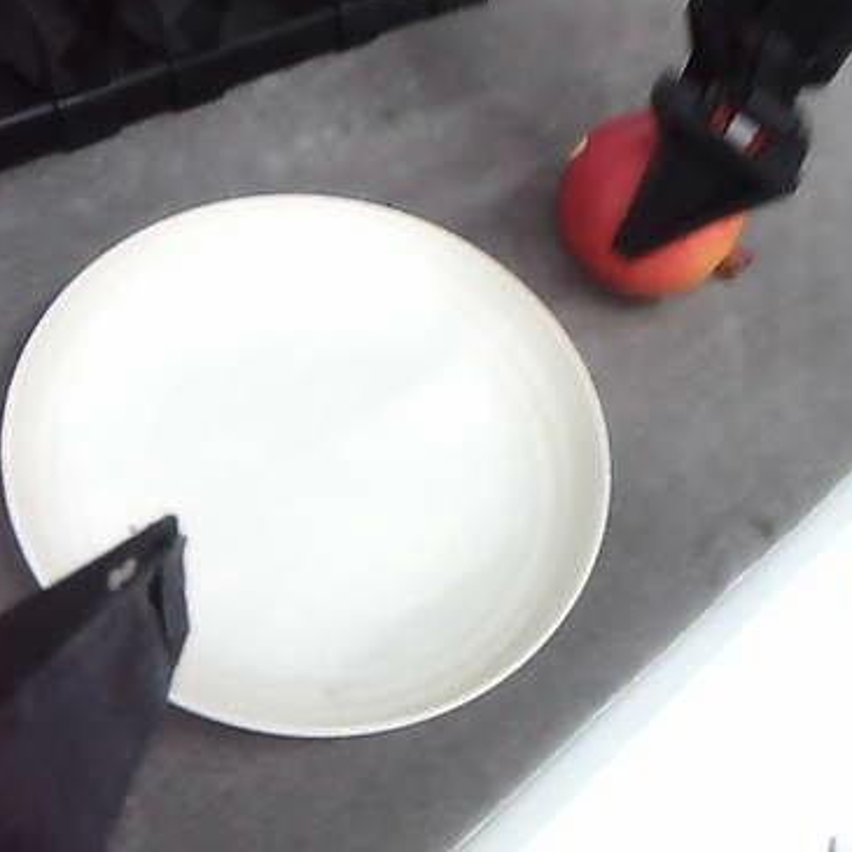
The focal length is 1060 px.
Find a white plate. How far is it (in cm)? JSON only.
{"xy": [362, 418], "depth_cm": 39.6}
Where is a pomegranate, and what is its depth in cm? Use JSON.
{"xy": [610, 162], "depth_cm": 44.5}
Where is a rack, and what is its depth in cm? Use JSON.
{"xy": [96, 12], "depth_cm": 40.6}
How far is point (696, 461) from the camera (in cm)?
43.9
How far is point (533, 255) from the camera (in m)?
0.48
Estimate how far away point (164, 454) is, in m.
0.36
